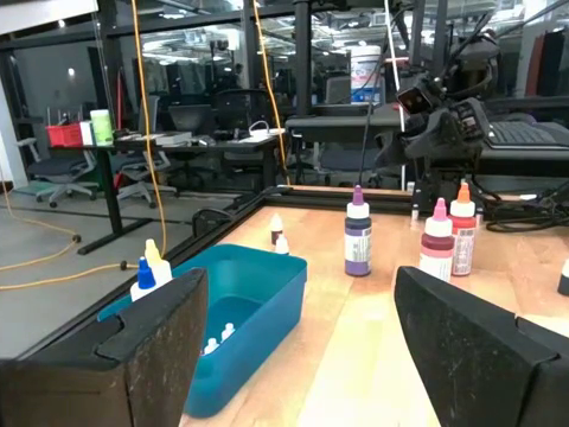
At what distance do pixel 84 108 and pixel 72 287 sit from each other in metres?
2.609

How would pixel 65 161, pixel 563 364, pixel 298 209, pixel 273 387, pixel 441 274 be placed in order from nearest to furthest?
pixel 563 364 < pixel 273 387 < pixel 441 274 < pixel 298 209 < pixel 65 161

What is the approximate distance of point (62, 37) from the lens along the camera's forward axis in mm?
3994

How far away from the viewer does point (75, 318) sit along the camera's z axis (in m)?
1.951

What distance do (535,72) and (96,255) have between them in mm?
3699

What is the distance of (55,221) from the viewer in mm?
3519

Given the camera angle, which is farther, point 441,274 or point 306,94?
point 306,94

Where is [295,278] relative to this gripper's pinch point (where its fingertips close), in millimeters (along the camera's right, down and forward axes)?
(5, 45, 277)

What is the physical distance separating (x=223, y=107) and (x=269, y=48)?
976 mm

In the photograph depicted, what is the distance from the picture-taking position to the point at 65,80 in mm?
4123

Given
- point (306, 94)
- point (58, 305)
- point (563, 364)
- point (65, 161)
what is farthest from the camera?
point (65, 161)

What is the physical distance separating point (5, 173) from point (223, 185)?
111.67 inches

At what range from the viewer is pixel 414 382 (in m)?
0.334

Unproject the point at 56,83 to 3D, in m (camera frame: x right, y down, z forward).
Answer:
(-2.541, -1.444, 4.162)

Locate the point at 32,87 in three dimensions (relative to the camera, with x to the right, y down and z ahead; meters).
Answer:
(-2.878, -1.441, 4.256)

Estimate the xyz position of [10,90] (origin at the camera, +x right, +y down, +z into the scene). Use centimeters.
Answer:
(-320.2, -143.1, 433.4)

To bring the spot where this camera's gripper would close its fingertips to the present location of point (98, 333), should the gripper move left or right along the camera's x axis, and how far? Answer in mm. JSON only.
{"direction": "left", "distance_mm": 38}

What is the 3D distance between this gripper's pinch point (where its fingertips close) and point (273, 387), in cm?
26.0

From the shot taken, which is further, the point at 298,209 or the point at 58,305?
the point at 58,305

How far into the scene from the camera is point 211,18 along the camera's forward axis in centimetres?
357.7

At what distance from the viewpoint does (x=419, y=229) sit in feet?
2.228

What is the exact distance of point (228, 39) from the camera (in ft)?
11.829

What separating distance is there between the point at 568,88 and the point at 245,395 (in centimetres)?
374.2

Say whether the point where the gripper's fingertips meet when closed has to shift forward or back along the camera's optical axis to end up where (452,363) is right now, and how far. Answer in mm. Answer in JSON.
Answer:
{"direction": "back", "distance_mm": 30}

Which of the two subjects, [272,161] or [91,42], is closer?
[272,161]

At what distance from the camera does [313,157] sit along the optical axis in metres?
3.047

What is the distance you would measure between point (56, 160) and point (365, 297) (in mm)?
4993
